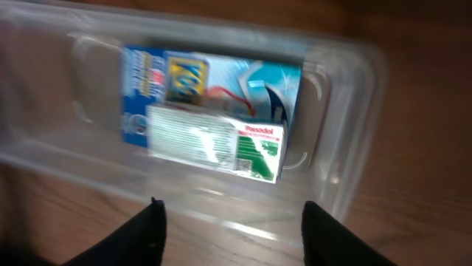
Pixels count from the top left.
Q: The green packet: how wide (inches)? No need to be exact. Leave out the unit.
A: 2
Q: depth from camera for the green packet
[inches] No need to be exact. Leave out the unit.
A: 8
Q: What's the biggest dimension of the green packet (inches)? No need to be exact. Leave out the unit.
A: 5
